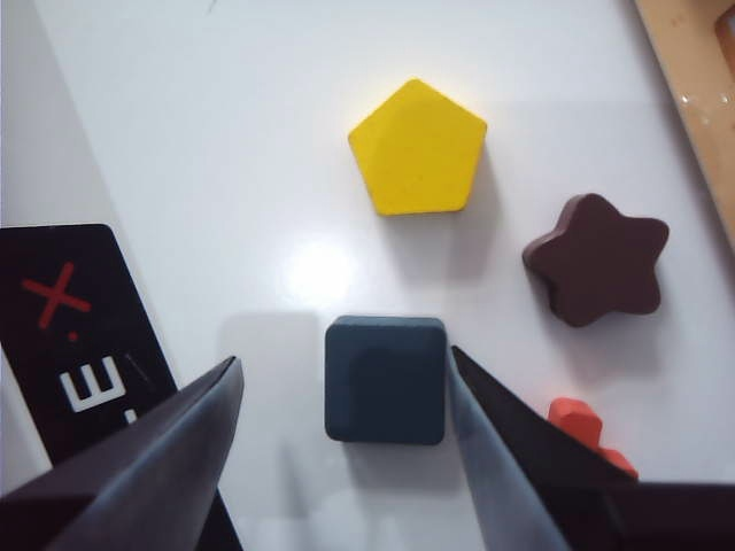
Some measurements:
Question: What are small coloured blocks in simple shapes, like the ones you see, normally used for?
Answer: They are normally used as toys for learning and sorting shapes and colours.

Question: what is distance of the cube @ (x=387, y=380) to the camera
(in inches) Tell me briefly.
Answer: The cube @ (x=387, y=380) sits about 5.5 in away.

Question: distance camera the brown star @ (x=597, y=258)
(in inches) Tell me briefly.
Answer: Roughly 5.2 in from the viewpoint.

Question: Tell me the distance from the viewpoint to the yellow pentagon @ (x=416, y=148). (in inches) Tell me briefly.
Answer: 5.2 in or so.

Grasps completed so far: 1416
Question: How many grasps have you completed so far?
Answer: 1416 grasps

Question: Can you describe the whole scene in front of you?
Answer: I'm looking down at a white surface with several colourful shaped blocks on it, including a yellow pentagon, a dark brown star and a dark blue-grey square that sits between my gripper's fingers. Part of a red piece shows near my right finger, and a black object with a red X and white lettering lies on the left. The edge of a light tan, wood-coloured object is visible in the top right corner.

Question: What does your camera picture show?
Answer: It shows my gripper's two fingers on either side of a dark square block on a white surface, with other coloured shape blocks nearby.

